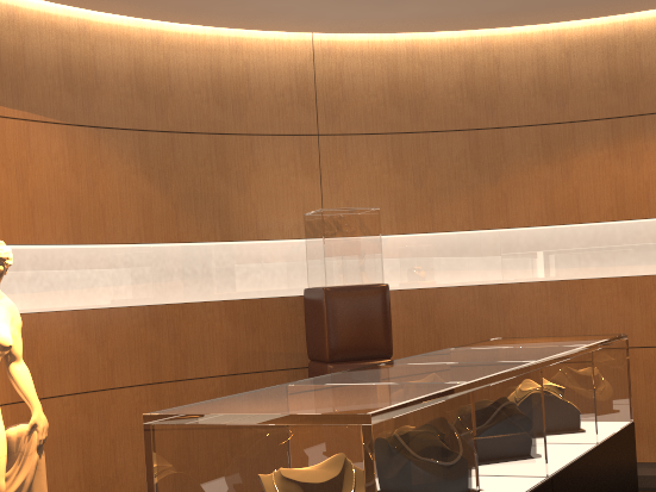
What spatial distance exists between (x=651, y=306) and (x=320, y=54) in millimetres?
2997

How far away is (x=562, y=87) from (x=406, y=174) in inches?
51.5

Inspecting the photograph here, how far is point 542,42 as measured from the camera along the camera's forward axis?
25.3 feet

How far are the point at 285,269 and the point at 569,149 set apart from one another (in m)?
2.25

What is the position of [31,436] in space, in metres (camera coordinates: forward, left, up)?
(5.36, 1.48, -0.95)

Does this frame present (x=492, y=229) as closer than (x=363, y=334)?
No

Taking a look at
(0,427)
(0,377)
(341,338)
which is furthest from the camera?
(341,338)

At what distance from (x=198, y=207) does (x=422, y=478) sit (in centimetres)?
502

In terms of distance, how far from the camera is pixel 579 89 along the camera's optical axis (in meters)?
7.64

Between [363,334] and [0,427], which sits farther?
[363,334]

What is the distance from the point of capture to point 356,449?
224cm

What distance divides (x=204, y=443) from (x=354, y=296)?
4.38m

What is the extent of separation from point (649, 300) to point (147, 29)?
395 cm

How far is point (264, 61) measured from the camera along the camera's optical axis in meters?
7.57

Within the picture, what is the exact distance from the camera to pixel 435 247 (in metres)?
7.76

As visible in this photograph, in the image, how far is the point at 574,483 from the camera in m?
3.53

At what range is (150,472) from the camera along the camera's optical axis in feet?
8.19

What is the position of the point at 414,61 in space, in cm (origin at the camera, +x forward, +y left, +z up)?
(781, -64, 136)

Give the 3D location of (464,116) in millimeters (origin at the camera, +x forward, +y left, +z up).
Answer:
(7794, -1015, 960)

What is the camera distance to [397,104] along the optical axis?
7.79 metres

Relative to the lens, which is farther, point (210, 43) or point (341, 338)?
point (210, 43)

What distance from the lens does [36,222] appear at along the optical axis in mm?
6456

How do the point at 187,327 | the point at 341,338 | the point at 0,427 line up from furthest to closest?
the point at 187,327
the point at 341,338
the point at 0,427
